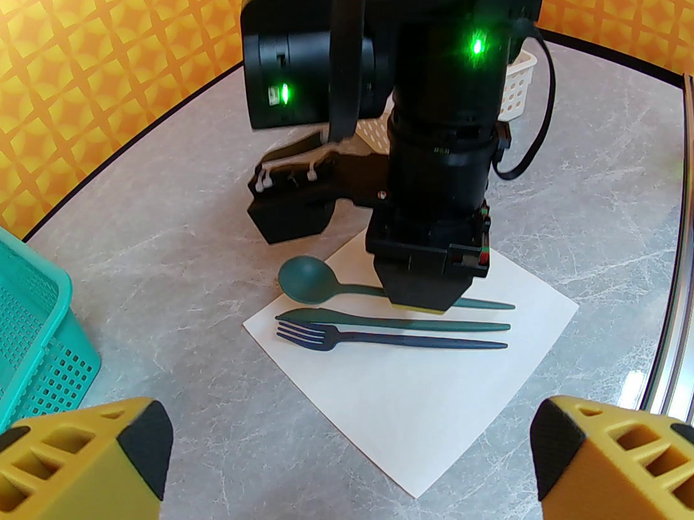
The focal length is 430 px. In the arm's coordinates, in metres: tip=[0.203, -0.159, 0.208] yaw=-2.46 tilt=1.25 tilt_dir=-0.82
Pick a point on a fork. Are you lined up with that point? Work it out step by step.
Fork: pixel (313, 337)
Where the gripper would land if lowered vertically: (380, 486)
Error right in the picture ~ -0.044 m
Error up in the picture ~ 0.123 m
Picture right, in the arm's axes = (cos(yaw), sin(yaw)) = (cos(-2.46), sin(-2.46)) = (-0.777, -0.630)
Picture up, in the arm's axes = (-sin(yaw), cos(yaw)) = (0.630, -0.777)
Move = error right * picture right + error up * picture up = -0.044 * (-0.777, -0.630) + 0.123 * (0.630, -0.777) = (0.112, -0.068) m
Target = tip + move = (0.203, -0.159) + (0.112, -0.068) = (0.315, -0.227) m
Distance to move = sqrt(0.112**2 + (-0.068)**2) = 0.131 m
Lined up (within 0.02 m)? 0.131 >= 0.02, so no
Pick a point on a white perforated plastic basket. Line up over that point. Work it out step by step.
White perforated plastic basket: pixel (520, 77)
Where the gripper would land if lowered vertically: (380, 486)
Error right in the picture ~ 0.198 m
Error up in the picture ~ 0.363 m
Picture right, in the arm's axes = (cos(yaw), sin(yaw)) = (cos(-2.46), sin(-2.46)) = (-0.777, -0.630)
Picture up, in the arm's axes = (-sin(yaw), cos(yaw)) = (0.630, -0.777)
Move = error right * picture right + error up * picture up = 0.198 * (-0.777, -0.630) + 0.363 * (0.630, -0.777) = (0.075, -0.407) m
Target = tip + move = (0.203, -0.159) + (0.075, -0.407) = (0.278, -0.566) m
Distance to move = sqrt(0.075**2 + (-0.407)**2) = 0.414 m
Lined up before the move (within 0.02 m)? 0.414 >= 0.02, so no
